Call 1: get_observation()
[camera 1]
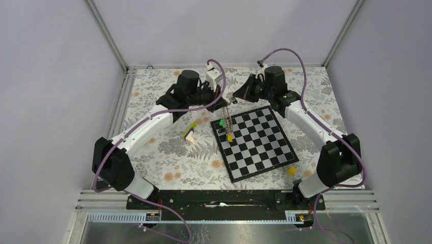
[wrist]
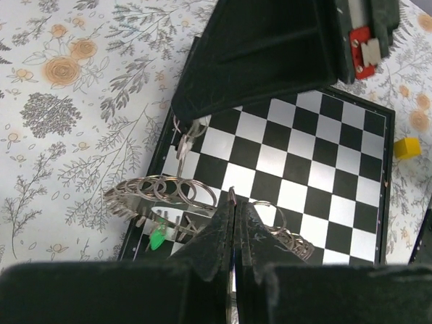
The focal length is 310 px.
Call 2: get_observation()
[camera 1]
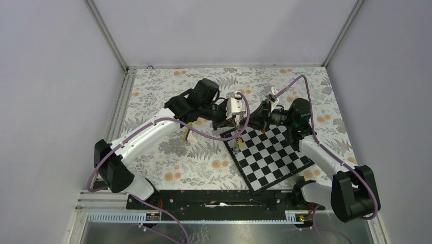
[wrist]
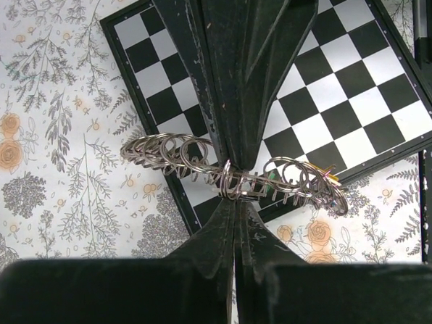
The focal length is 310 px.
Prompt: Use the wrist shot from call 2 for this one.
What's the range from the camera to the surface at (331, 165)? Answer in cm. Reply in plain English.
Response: Its depth is about 33.9 cm.

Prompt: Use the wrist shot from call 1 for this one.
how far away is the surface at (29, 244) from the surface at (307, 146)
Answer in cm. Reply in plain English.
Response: It comes to 34.0 cm.

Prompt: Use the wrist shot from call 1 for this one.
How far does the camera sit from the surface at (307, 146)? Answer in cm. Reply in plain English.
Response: The surface at (307, 146) sits about 40.7 cm away.

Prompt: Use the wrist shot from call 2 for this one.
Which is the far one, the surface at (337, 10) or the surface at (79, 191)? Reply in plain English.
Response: The surface at (79, 191), I'd say.

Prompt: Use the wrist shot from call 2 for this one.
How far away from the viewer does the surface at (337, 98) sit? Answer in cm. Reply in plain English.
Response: 34.6 cm, roughly.

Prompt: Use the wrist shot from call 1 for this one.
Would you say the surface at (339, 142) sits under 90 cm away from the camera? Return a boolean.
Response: true

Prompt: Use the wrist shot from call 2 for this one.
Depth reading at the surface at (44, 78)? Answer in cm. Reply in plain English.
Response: Somewhere near 44.2 cm.

